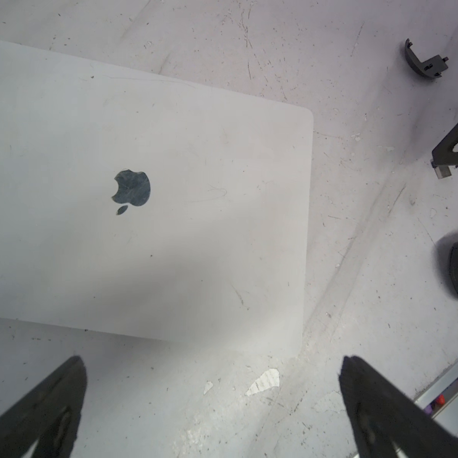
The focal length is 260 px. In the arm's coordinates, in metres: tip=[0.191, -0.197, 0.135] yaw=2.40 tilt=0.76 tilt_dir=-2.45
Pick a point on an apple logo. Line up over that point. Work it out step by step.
Apple logo: pixel (133, 183)
Going straight down, the gripper lands at: (201, 337)
Offset right in the image ~ -0.058 m
Offset up in the image ~ 0.114 m
Image right, in the arm's axes = (cos(yaw), sin(yaw)) = (cos(2.40), sin(2.40)) = (-0.737, 0.675)
Image up, in the arm's axes = (-sin(yaw), cos(yaw)) = (-0.675, -0.737)
Move = offset right * image right + offset up * image up = -0.058 * (-0.737, 0.675) + 0.114 * (-0.675, -0.737) = (-0.034, -0.123) m
Target = tip + move = (0.191, -0.197) + (-0.034, -0.123) = (0.157, -0.320) m
Distance to move = sqrt((-0.034)**2 + (-0.123)**2) = 0.128 m
Already lined up (within 0.02 m)? 0.128 >= 0.02, so no
